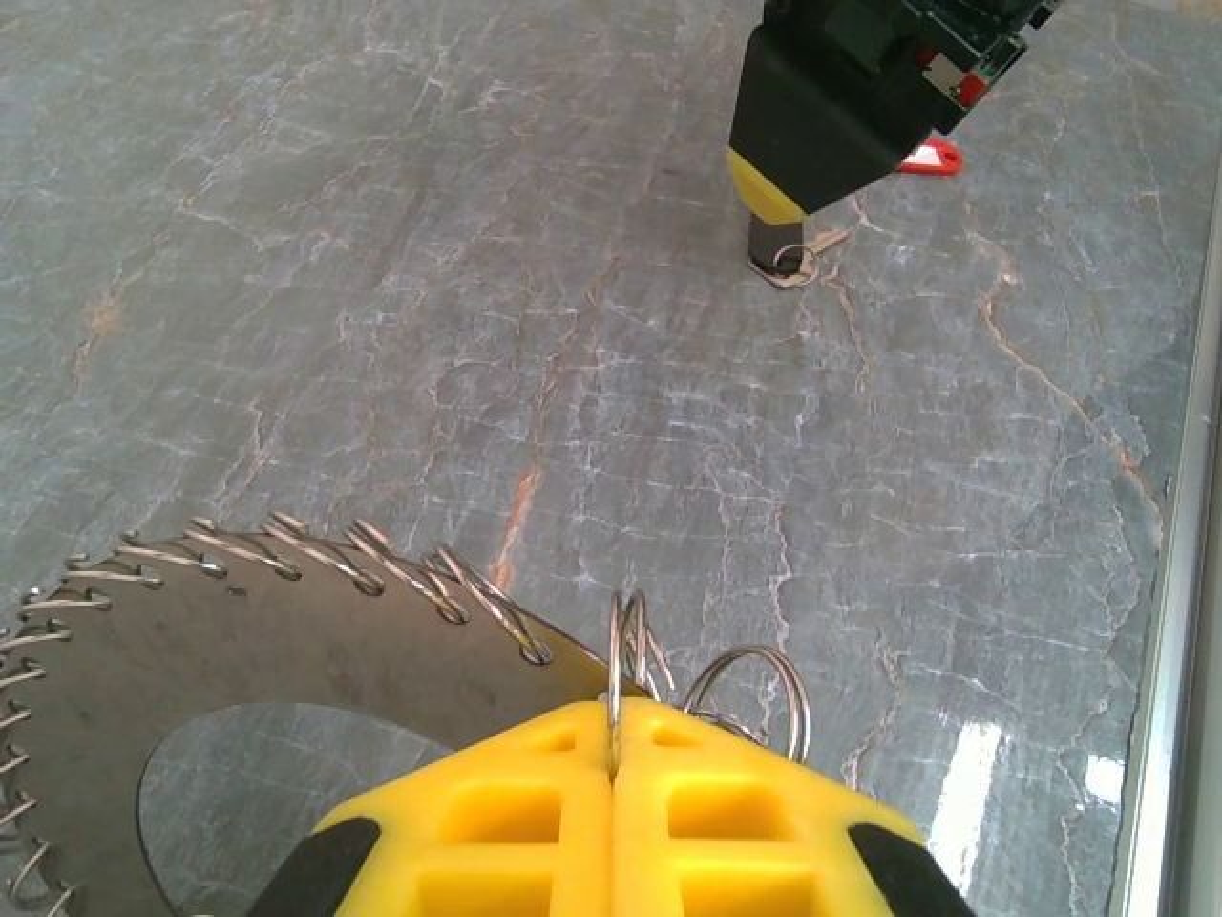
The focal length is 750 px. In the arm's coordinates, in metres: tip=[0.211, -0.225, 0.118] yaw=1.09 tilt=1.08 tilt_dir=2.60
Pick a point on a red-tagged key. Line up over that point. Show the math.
Red-tagged key: pixel (936, 163)
Going straight down, the gripper lands at: (567, 865)
Error right in the image ≈ 0.170 m
Error up in the image ≈ 0.302 m
Image right, in the arm's axes = (cos(yaw), sin(yaw)) = (cos(1.09), sin(1.09)) = (0.462, 0.887)
Image up, in the arm's axes = (-sin(yaw), cos(yaw)) = (-0.887, 0.462)
Move = error right × image right + error up × image up = 0.170 × (0.462, 0.887) + 0.302 × (-0.887, 0.462) = (-0.189, 0.290) m
New position = tip + move = (0.211, -0.225) + (-0.189, 0.290) = (0.022, 0.065) m
Length of the move = √((-0.189)² + 0.290²) = 0.346 m
Lined up before moving (within 0.02 m)? 0.346 ≥ 0.02, so no
